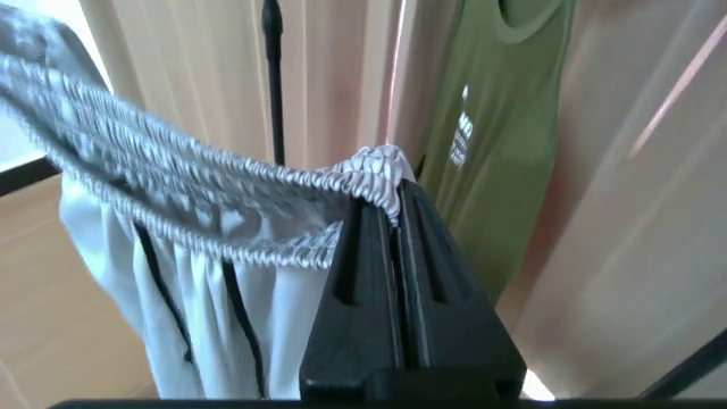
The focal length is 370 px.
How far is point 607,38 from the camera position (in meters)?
0.496

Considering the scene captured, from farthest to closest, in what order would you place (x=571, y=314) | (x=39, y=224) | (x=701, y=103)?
(x=39, y=224), (x=571, y=314), (x=701, y=103)

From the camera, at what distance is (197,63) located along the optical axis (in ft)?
3.106

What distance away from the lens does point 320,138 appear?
0.918 metres

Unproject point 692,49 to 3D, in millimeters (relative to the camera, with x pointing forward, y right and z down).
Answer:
(462, 415, -198)

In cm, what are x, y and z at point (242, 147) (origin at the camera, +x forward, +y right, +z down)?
(109.7, -35.3, -17.7)

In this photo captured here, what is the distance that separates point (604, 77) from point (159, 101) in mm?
1153

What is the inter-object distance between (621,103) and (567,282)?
382 millimetres

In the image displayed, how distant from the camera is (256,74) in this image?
0.884m

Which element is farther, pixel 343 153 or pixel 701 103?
pixel 343 153

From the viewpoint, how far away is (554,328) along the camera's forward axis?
842 mm

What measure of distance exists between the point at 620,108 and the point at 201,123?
3.410 ft

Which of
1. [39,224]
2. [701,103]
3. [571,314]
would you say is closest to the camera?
[701,103]

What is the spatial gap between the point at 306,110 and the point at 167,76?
0.470m

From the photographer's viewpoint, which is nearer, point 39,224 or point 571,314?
point 571,314

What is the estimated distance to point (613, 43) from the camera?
497mm

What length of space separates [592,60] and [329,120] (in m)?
0.531

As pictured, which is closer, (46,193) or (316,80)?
(316,80)

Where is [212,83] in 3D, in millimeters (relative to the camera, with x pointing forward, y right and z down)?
(958, -386, -320)

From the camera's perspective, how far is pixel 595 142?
1.903ft

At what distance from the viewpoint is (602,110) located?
1.806 feet

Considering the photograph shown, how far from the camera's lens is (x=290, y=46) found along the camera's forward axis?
801 millimetres

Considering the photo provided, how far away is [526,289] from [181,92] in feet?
3.460
